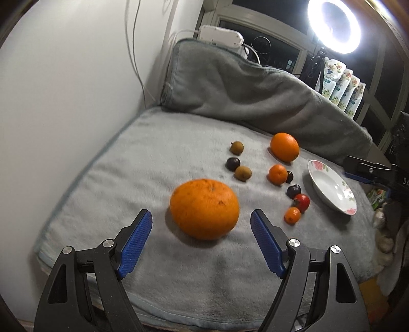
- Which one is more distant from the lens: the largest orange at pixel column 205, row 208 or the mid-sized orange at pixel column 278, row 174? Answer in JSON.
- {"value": "mid-sized orange"}
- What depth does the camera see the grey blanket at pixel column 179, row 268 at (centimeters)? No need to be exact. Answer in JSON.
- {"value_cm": 13}
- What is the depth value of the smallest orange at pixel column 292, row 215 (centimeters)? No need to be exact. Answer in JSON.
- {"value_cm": 20}
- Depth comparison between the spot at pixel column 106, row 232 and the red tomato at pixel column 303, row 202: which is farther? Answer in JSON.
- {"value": "red tomato at pixel column 303, row 202"}
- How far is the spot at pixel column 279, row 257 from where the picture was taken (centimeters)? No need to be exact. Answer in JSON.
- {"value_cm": 6}
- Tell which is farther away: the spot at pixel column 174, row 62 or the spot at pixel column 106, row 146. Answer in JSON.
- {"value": "spot at pixel column 174, row 62"}
